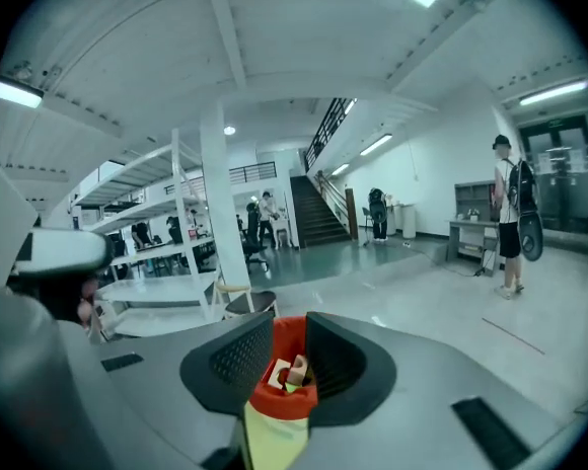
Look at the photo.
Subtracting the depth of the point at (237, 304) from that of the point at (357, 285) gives 0.60 m.
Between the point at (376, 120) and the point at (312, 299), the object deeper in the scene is the point at (376, 120).
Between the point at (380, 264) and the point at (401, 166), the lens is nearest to the point at (380, 264).
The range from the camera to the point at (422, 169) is 2.46 m.
